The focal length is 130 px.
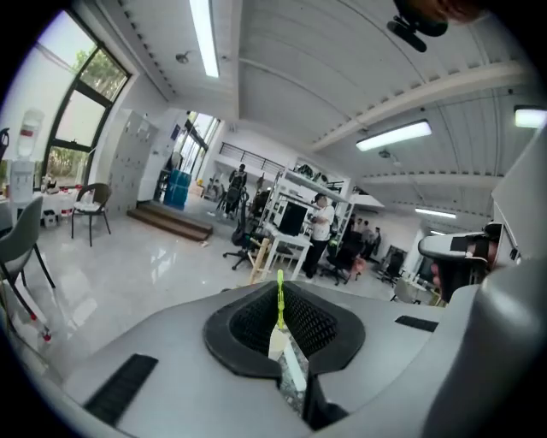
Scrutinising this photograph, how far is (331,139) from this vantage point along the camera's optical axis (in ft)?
6.57

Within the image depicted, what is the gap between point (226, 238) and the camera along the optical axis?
2.54 metres

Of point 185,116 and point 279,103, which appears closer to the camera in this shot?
point 279,103

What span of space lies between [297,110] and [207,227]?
2.62 metres

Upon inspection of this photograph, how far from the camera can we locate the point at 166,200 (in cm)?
255.8

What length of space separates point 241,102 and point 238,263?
8.975ft

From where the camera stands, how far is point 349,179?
3.04 meters

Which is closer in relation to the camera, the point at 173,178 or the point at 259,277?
the point at 259,277

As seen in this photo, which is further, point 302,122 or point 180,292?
point 302,122

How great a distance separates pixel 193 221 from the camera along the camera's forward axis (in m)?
2.23

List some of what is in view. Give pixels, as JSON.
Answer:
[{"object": "green stick", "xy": [280, 303]}]

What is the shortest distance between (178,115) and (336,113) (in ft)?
11.10

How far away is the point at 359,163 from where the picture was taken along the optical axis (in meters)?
2.44

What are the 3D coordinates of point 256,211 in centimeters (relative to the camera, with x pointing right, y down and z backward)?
(-51.6, -18.0, -351.0)

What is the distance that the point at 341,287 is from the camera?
217.4 cm

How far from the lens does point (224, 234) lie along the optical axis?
8.688 feet

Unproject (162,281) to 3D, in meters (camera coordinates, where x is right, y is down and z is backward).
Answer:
(-1.152, 0.651, -0.987)

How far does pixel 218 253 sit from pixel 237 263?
1.392ft
